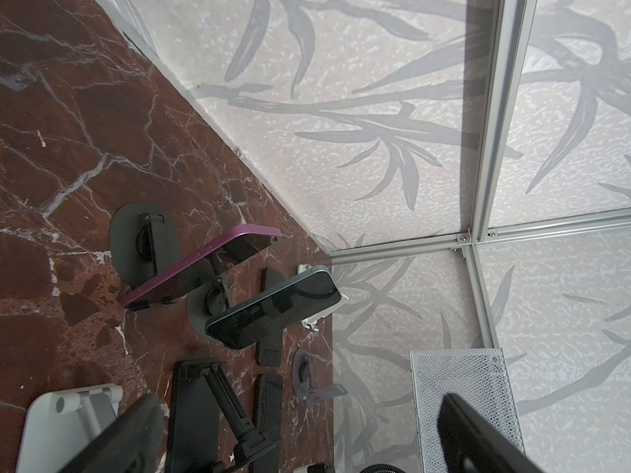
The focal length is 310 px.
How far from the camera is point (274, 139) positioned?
0.527 m

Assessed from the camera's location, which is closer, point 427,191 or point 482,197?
point 482,197

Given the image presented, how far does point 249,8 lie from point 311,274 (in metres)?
0.288

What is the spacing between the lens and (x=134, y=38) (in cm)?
33.6

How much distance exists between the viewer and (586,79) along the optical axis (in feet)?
1.430

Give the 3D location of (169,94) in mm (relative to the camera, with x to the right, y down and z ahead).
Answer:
(-180, -164, 370)

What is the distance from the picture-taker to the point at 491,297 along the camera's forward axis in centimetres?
76.7

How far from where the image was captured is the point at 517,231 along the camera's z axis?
77.9 centimetres

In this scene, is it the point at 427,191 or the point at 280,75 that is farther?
the point at 427,191

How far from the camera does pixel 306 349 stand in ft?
2.126

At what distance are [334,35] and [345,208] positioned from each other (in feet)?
1.282

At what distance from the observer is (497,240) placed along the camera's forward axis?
2.605ft

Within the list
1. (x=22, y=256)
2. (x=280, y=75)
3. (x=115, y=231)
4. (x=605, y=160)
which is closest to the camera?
(x=22, y=256)

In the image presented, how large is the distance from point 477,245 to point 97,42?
83.9cm

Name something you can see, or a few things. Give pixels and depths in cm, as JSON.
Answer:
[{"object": "purple-edged phone", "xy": [194, 265], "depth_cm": 24.8}, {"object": "white stand", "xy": [71, 414], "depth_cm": 21.6}, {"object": "blue-green phone", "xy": [276, 305], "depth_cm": 33.6}]

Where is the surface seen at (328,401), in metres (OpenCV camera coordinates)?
(0.028, 0.361, 0.727)

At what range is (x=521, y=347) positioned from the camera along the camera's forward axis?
712mm

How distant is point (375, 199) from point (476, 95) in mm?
284
